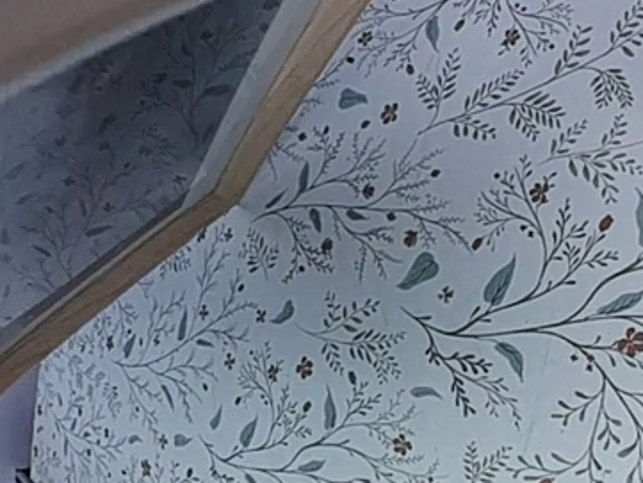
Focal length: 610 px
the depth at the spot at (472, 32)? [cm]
40 cm
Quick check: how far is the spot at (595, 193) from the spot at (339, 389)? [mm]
221 mm
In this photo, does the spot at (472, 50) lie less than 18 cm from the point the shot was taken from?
No
